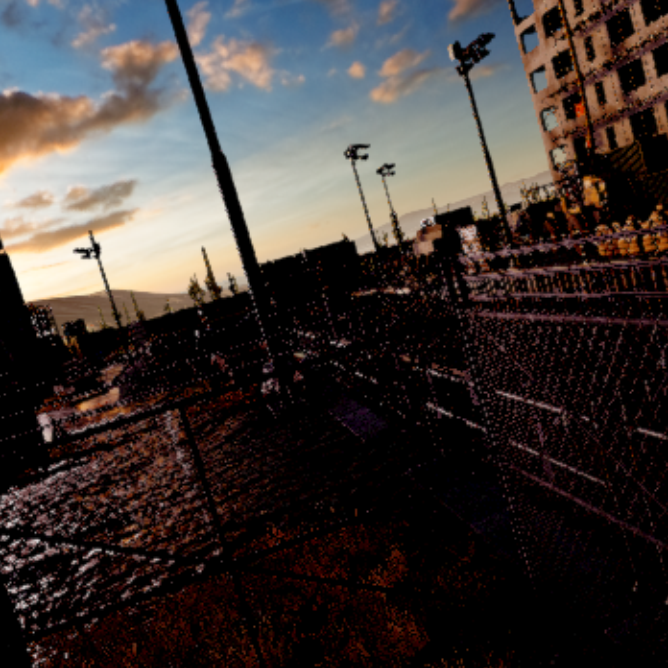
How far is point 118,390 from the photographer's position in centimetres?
2797

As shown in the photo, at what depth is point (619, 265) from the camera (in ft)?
8.50

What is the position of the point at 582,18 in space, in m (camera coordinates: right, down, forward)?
(21.68, -27.60, 51.07)

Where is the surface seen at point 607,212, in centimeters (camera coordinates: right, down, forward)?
(1146, -517, 2488)

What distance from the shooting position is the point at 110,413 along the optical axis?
69.5 feet

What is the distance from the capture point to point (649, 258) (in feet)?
66.7

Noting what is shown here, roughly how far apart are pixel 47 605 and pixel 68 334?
60.9 metres

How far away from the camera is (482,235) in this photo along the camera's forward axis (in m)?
33.2

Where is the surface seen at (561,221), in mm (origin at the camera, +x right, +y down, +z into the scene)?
(11321, -5662, 29669)

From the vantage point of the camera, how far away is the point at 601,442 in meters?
3.15

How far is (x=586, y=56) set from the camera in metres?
52.1

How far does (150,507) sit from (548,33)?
6643 centimetres

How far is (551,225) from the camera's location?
3011 centimetres

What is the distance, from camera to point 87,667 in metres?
5.51

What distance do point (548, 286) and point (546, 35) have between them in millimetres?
41509

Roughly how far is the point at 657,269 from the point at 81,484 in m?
18.2
